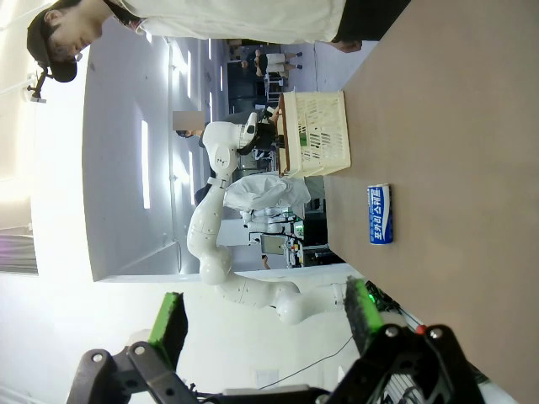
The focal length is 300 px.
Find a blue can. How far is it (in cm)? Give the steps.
Location: (379, 213)
Edge pixels: (379, 185), (381, 244)
Size in the image = sqrt((381 - 379)**2 + (244 - 185)**2) = 59 px
Physical size ~ 13.1 cm
Depth = focal length * physical size / size in the image = 300 * 13.1 / 59 = 66.6 cm
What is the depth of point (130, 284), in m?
2.114
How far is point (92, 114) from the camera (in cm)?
221.2
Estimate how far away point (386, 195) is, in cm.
62.8
